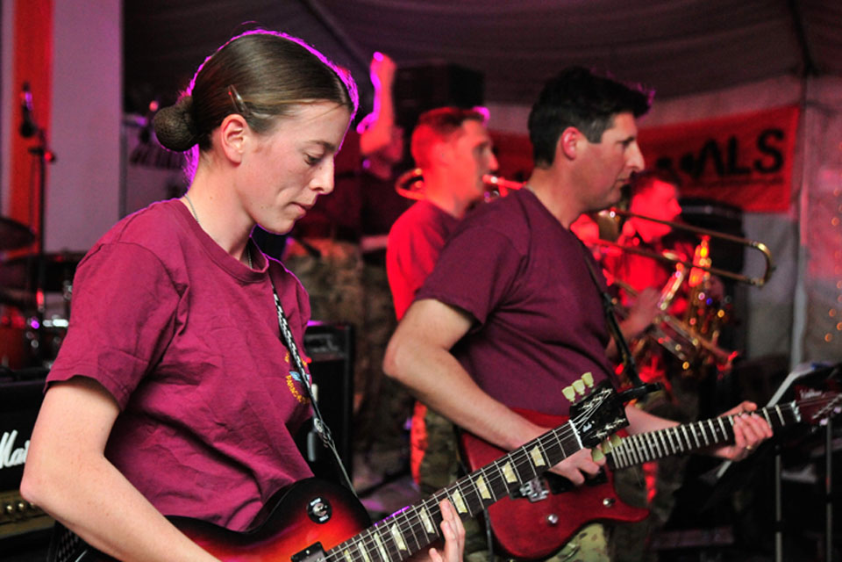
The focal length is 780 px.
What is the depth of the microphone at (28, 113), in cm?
493.0
